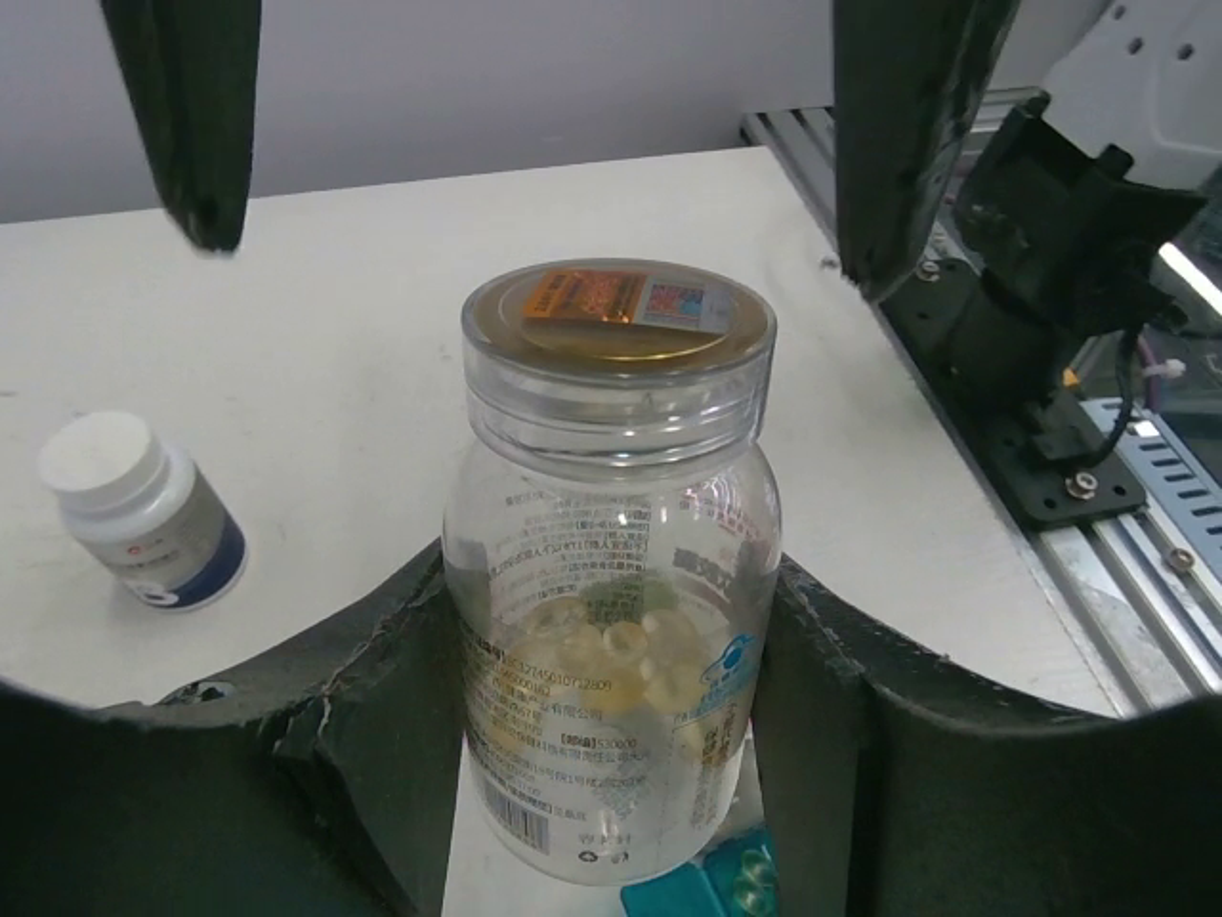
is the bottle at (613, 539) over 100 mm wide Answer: nope
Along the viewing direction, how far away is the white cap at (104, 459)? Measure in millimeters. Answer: It's roughly 273 mm from the lens.
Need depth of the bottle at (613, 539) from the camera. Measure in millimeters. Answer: Close to 89 mm.
